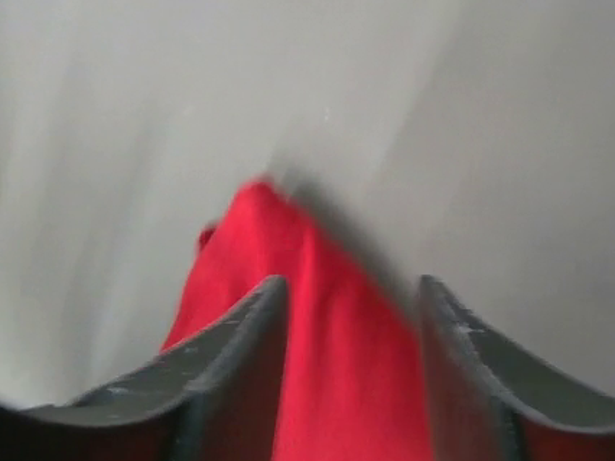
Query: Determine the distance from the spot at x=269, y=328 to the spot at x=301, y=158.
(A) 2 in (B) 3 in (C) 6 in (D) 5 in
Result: D
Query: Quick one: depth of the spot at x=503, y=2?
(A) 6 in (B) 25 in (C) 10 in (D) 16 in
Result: A
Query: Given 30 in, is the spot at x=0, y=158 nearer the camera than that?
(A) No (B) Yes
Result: B
